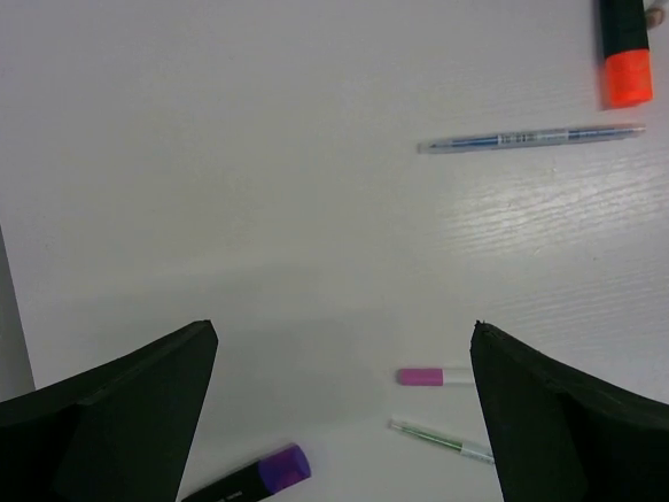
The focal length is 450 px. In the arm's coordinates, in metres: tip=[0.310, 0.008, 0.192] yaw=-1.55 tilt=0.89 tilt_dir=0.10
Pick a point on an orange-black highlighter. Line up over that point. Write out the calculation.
Orange-black highlighter: at (624, 52)
Spot straight below the gripper: (373, 305)
Error right in the image: about 0.171 m
Error up in the image: about 0.168 m
Image right, in the arm's axes = (cos(yaw), sin(yaw)) = (cos(-1.55), sin(-1.55)) = (0.021, -1.000)
Image up, in the arm's axes = (-sin(yaw), cos(yaw)) = (1.000, 0.021)
Move = error right * image right + error up * image up = 0.171 * (0.021, -1.000) + 0.168 * (1.000, 0.021) = (0.172, -0.167) m
New position = tip + move = (0.310, 0.008) + (0.172, -0.167) = (0.482, -0.159) m
Length of the move = sqrt(0.172^2 + (-0.167)^2) = 0.240 m
Lined up already (within 0.02 m)? 0.240 >= 0.02, so no
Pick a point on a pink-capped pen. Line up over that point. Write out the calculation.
Pink-capped pen: at (435, 375)
Spot straight below the gripper: (373, 305)
Error right in the image: about 0.045 m
Error up in the image: about -0.051 m
Image right, in the arm's axes = (cos(yaw), sin(yaw)) = (cos(-1.55), sin(-1.55)) = (0.021, -1.000)
Image up, in the arm's axes = (-sin(yaw), cos(yaw)) = (1.000, 0.021)
Move = error right * image right + error up * image up = 0.045 * (0.021, -1.000) + (-0.051) * (1.000, 0.021) = (-0.050, -0.046) m
New position = tip + move = (0.310, 0.008) + (-0.050, -0.046) = (0.260, -0.038) m
Length of the move = sqrt((-0.050)^2 + (-0.046)^2) = 0.068 m
Lined up already (within 0.02 m)? 0.068 >= 0.02, so no
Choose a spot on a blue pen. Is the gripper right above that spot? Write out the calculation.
Blue pen: at (529, 138)
Spot straight below the gripper: (373, 305)
Error right in the image: about 0.111 m
Error up in the image: about 0.118 m
Image right, in the arm's axes = (cos(yaw), sin(yaw)) = (cos(-1.55), sin(-1.55)) = (0.021, -1.000)
Image up, in the arm's axes = (-sin(yaw), cos(yaw)) = (1.000, 0.021)
Move = error right * image right + error up * image up = 0.111 * (0.021, -1.000) + 0.118 * (1.000, 0.021) = (0.120, -0.109) m
New position = tip + move = (0.310, 0.008) + (0.120, -0.109) = (0.430, -0.101) m
Length of the move = sqrt(0.120^2 + (-0.109)^2) = 0.162 m
Lined up (within 0.02 m)? 0.162 >= 0.02, so no
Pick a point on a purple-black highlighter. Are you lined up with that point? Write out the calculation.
Purple-black highlighter: at (246, 486)
Spot straight below the gripper: (373, 305)
Error right in the image: about -0.095 m
Error up in the image: about -0.134 m
Image right, in the arm's axes = (cos(yaw), sin(yaw)) = (cos(-1.55), sin(-1.55)) = (0.021, -1.000)
Image up, in the arm's axes = (-sin(yaw), cos(yaw)) = (1.000, 0.021)
Move = error right * image right + error up * image up = -0.095 * (0.021, -1.000) + (-0.134) * (1.000, 0.021) = (-0.136, 0.092) m
New position = tip + move = (0.310, 0.008) + (-0.136, 0.092) = (0.174, 0.100) m
Length of the move = sqrt((-0.136)^2 + 0.092^2) = 0.164 m
Lined up (within 0.02 m)? 0.164 >= 0.02, so no
